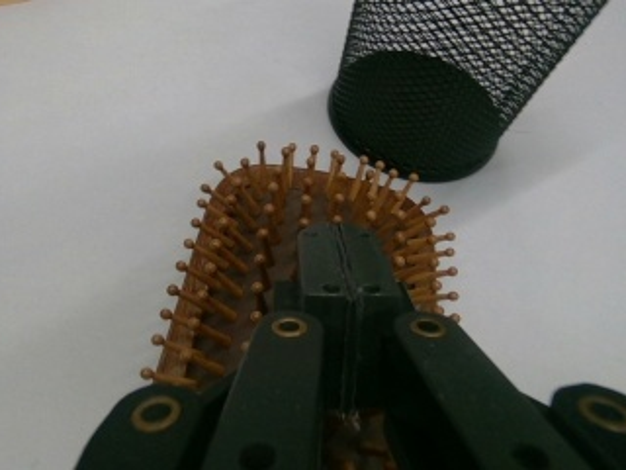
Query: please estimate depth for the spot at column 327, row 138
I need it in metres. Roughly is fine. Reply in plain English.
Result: The spot at column 327, row 138 is at a depth of 0.20 metres.
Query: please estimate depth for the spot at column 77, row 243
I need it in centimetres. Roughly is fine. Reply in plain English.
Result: In this image, the depth of the spot at column 77, row 243 is roughly 15 centimetres.
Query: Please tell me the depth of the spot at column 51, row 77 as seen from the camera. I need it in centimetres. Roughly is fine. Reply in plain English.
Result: The spot at column 51, row 77 is at a depth of 19 centimetres.
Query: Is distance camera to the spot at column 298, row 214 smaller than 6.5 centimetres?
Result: No.
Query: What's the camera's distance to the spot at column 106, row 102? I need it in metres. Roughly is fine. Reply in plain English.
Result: The z-distance from the camera to the spot at column 106, row 102 is 0.19 metres.
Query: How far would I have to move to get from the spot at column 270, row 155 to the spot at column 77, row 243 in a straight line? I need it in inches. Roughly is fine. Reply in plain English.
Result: distance from the spot at column 270, row 155 to the spot at column 77, row 243 is roughly 3 inches
